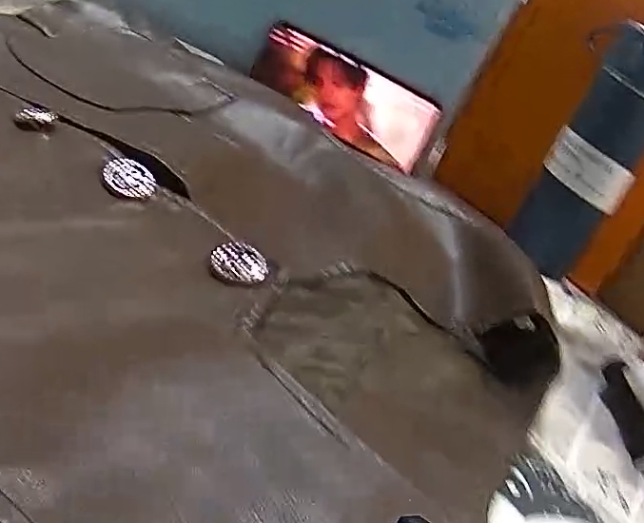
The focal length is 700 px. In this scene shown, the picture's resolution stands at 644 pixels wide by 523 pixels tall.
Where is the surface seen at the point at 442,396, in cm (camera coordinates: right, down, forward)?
(5.3, 5.6, 29.7)

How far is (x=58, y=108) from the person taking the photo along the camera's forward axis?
0.356 meters

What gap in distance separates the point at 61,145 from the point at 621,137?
419mm

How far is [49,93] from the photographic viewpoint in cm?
37.4

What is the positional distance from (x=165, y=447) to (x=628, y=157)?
1.564 ft

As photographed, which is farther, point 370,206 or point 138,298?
point 370,206

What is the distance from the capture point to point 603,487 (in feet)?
1.031

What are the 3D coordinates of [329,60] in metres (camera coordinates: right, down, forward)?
(0.012, -0.179, 0.618)

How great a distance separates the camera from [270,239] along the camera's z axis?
33.4cm

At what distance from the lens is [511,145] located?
2.069 feet

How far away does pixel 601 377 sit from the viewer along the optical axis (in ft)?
1.380

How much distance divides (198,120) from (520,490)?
11.46 inches

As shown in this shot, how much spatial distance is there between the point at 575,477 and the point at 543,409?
36mm

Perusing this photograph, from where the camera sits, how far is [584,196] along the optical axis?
1.793 feet

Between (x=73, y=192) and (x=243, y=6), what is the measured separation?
1.312 feet

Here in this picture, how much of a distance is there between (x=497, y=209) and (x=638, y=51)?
0.681 ft

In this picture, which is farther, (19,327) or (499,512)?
(499,512)

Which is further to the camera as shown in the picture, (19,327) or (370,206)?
(370,206)

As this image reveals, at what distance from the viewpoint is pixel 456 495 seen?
241mm

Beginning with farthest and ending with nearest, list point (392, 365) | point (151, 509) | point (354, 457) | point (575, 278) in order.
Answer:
point (575, 278), point (392, 365), point (354, 457), point (151, 509)

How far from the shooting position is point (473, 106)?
0.638 m

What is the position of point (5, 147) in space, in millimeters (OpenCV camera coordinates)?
(-139, -54, 294)

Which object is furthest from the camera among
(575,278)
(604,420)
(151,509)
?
(575,278)
